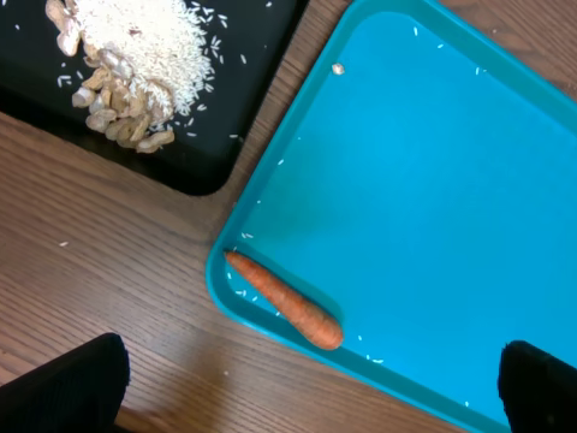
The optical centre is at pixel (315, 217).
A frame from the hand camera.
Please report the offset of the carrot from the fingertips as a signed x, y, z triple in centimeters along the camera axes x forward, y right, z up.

(23.5, 0.1, -5.6)

